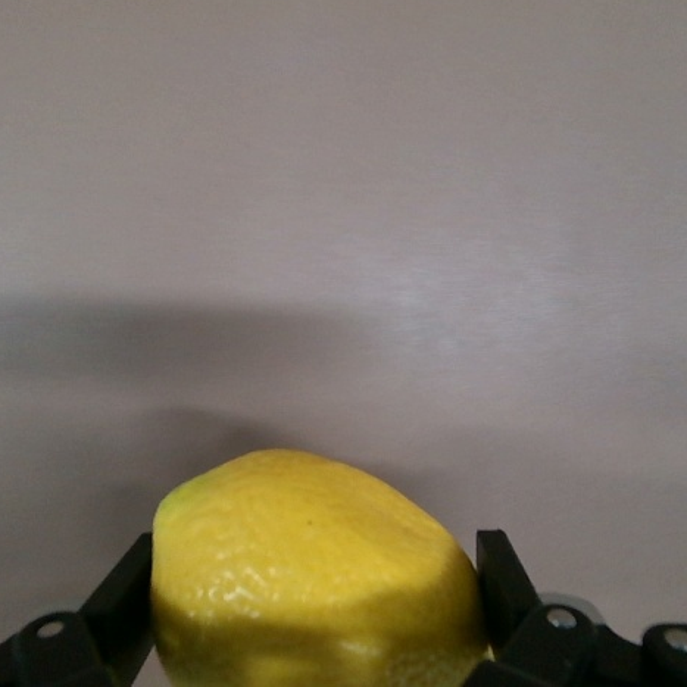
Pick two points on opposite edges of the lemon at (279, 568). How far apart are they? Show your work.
Physical size ≈ 7.5 cm
Edge pixels: (153, 568), (472, 568)
Size in pixels = 472 − 153 = 319 px
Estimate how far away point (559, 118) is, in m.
0.232
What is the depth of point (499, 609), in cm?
12.4
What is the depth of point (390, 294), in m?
0.230
